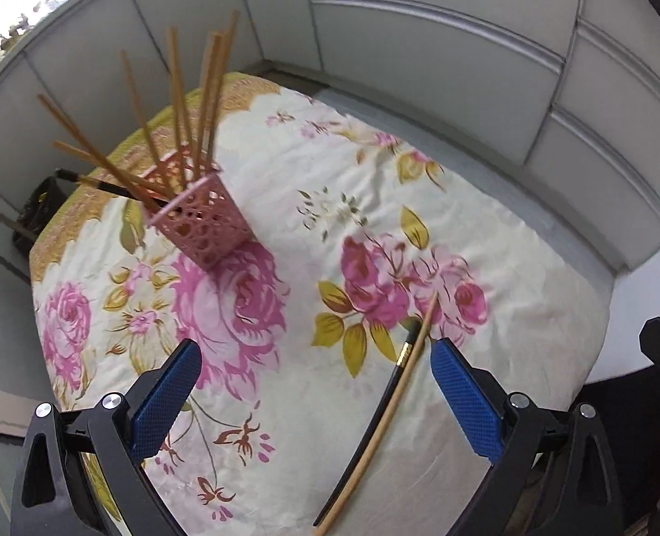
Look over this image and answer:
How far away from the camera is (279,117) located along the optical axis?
380 millimetres

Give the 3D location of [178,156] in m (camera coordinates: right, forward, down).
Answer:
(-0.141, 0.223, -0.105)

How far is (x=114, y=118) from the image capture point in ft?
2.282

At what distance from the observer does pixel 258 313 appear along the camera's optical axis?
253 millimetres

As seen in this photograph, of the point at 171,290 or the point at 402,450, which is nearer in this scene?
the point at 402,450

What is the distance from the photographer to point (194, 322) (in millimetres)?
256

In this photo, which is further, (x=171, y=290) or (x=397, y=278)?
(x=171, y=290)

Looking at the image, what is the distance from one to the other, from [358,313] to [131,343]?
0.825 feet

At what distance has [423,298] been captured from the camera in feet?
0.787

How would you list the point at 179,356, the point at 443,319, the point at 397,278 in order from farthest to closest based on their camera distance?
the point at 397,278
the point at 443,319
the point at 179,356

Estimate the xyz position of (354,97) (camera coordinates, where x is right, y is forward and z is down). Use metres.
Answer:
(0.094, 0.894, -0.619)

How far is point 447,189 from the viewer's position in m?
0.284

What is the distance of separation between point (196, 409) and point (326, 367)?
0.129 meters

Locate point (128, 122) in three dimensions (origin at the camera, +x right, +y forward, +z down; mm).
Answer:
(-749, 755, -546)

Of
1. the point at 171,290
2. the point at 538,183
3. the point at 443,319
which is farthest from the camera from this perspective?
the point at 538,183

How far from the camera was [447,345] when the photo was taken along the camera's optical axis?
10.3 cm

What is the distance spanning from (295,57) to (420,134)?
57.8cm

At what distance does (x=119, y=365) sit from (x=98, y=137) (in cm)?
95.6

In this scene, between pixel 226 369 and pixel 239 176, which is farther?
pixel 239 176

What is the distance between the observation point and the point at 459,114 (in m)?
0.607

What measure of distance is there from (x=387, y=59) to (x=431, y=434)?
83.8cm

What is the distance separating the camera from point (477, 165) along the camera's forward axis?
69.6cm

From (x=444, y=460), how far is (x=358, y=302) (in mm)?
159
